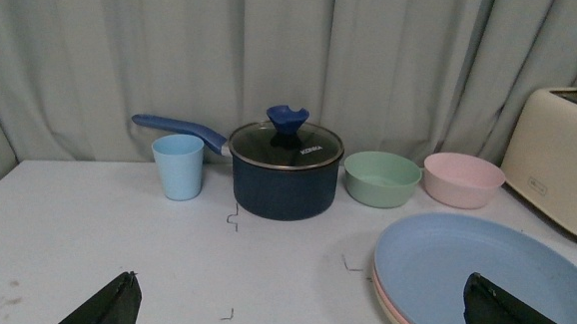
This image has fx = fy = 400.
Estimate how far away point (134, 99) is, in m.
0.637
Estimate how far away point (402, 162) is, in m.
0.657
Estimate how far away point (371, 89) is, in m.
0.615
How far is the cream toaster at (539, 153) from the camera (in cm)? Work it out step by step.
Actual size ~ 18.2 cm
Edges: (539, 90), (539, 209)
Size in pixels = 209 - 90 = 119 px
Depth = focal length * actual size / size in pixels = 400 * 18.2 / 119 = 61.2 cm
